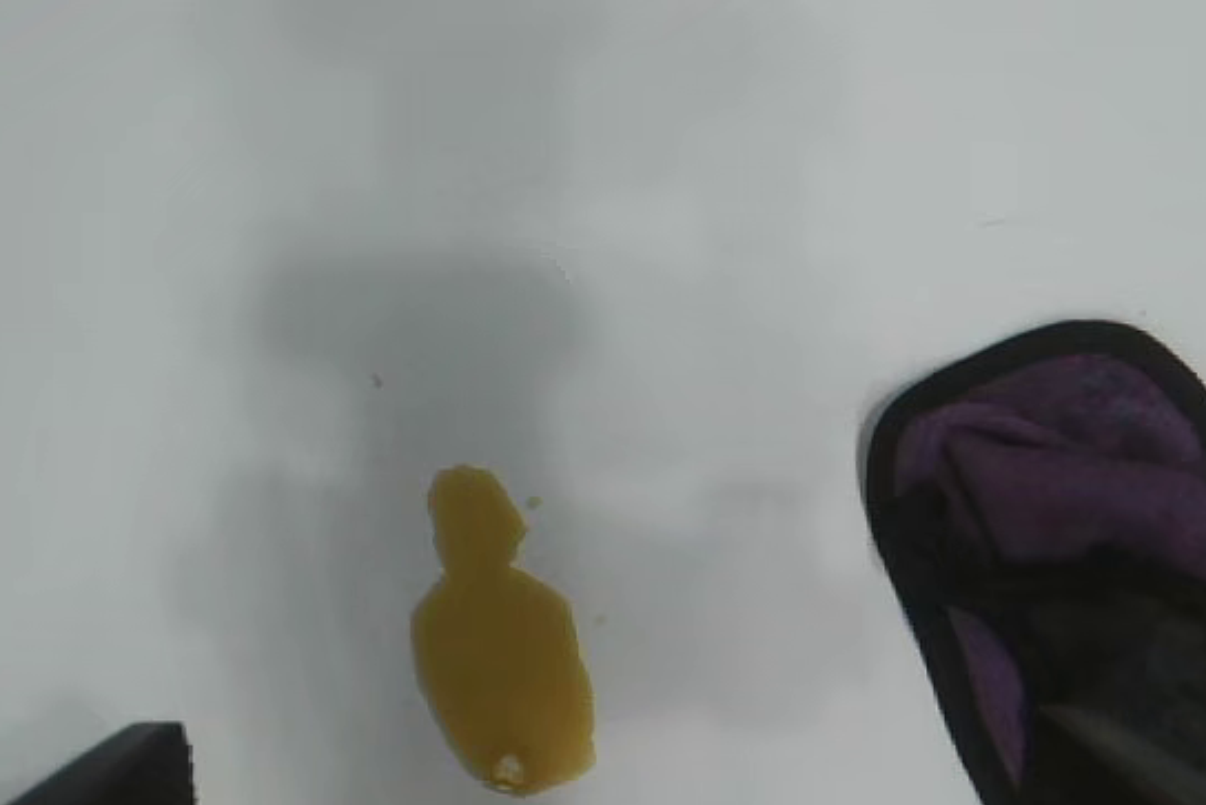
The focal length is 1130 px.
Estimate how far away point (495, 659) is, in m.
0.292
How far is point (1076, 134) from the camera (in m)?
0.269
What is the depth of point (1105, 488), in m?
0.243
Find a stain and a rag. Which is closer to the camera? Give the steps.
Stain: pixel (499, 666), depth ~ 29.1 cm
Rag: pixel (1087, 577), depth ~ 24.4 cm
Depths: 24.4 < 29.1
Closer to the camera: rag
